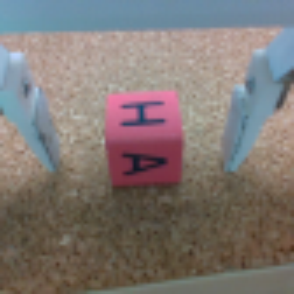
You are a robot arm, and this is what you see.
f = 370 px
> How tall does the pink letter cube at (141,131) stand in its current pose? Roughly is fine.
Roughly 4 cm.
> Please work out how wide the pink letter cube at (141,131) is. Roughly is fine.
Roughly 3 cm.
